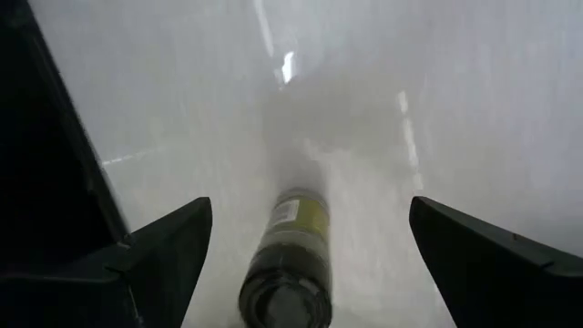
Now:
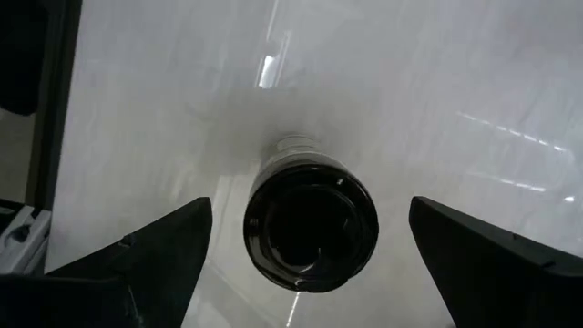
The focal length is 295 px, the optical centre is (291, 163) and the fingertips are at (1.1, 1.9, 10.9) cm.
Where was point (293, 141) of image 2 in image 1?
[291, 210]
